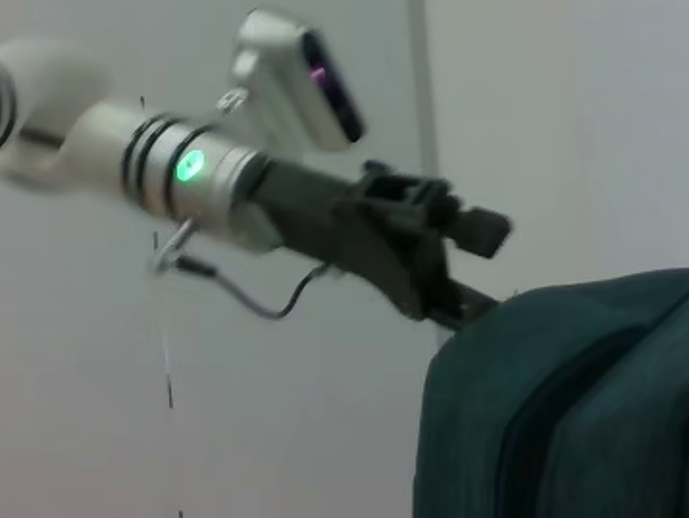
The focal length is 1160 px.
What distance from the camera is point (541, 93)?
3.975 ft

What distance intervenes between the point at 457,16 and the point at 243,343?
0.52 m

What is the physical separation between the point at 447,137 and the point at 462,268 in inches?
6.84

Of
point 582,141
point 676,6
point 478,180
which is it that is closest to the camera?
point 676,6

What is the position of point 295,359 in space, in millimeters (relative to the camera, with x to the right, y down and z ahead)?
(-67, 137, 1593)

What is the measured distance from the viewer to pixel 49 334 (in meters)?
1.56

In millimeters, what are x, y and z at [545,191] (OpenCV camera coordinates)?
(212, -71, 1227)

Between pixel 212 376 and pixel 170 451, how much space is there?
0.375ft

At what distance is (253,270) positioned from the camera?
1580 mm

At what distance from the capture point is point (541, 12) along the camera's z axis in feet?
3.90

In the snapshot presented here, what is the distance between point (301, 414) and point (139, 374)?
0.23 metres

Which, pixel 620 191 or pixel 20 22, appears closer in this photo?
pixel 620 191

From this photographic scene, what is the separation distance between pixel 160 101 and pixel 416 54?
0.35m

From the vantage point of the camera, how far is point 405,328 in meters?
1.61

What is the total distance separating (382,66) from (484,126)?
9.81 inches

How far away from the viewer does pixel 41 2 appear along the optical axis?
153.3 cm

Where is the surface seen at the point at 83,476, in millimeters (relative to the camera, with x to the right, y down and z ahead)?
(-347, 289, 1566)

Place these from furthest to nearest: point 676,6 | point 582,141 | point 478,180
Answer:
point 478,180, point 582,141, point 676,6

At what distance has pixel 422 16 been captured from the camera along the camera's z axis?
5.173 ft

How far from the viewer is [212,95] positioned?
156.4 cm

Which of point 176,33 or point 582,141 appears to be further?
point 176,33

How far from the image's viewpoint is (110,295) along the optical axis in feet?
5.13

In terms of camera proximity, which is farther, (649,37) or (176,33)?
(176,33)
